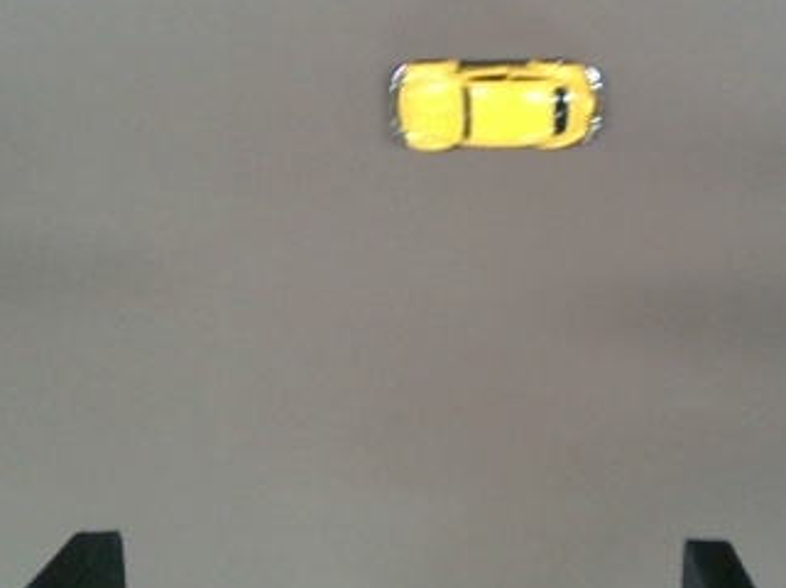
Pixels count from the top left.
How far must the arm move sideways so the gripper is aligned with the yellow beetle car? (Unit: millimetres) 1 millimetre to the right
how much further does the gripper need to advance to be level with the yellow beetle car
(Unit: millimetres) 349 millimetres
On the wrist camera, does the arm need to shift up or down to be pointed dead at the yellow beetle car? Up
